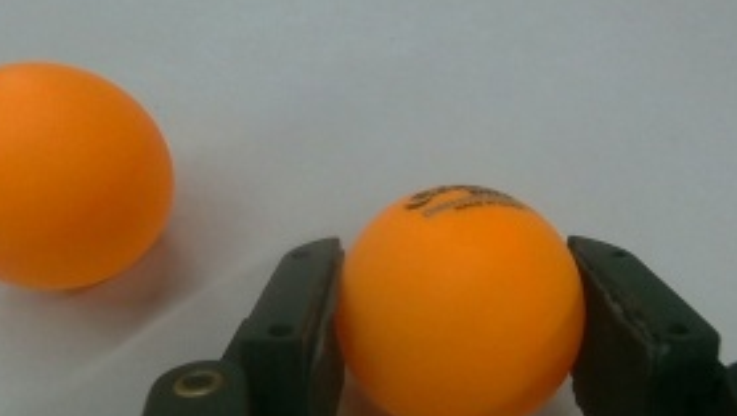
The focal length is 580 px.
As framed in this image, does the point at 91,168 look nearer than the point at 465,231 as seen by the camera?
No

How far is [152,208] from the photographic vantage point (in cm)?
10.6

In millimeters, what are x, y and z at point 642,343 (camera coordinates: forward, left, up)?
(65, -32, -16)

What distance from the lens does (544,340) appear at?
0.069 metres

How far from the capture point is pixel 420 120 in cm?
15.3

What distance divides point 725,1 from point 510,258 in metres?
0.190

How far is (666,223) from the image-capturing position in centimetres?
14.0

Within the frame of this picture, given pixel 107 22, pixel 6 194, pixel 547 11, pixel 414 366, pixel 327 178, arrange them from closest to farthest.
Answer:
pixel 414 366
pixel 6 194
pixel 327 178
pixel 107 22
pixel 547 11

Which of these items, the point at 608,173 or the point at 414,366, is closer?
the point at 414,366

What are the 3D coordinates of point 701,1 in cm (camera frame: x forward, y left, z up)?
(20.0, -11.6, 7.2)

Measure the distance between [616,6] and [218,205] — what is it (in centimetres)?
14.7

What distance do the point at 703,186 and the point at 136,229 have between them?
0.138 meters

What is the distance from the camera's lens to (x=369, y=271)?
0.241 ft

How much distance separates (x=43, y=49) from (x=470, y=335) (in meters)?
0.144

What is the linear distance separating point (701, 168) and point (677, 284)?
4.1 cm

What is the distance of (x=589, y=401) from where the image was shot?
8.0cm

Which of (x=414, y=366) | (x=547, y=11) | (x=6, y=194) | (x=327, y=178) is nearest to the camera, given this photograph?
(x=414, y=366)

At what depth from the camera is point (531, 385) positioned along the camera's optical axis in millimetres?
70

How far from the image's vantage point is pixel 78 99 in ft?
0.323

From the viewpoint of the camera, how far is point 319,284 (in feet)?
0.270

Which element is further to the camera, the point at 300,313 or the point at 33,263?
the point at 33,263

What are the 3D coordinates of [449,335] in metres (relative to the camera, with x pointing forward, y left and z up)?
(0.066, -0.009, -0.015)

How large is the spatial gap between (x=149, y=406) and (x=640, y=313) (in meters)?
0.058
